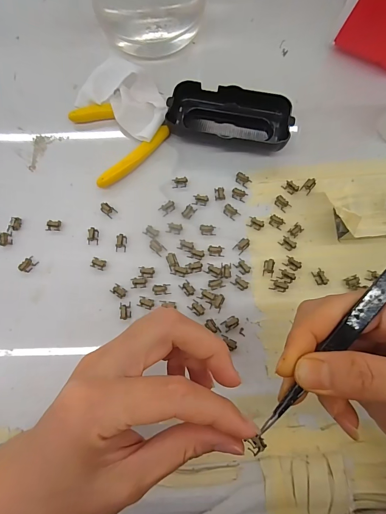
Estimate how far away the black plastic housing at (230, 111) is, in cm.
28.8
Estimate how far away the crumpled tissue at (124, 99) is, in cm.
29.9
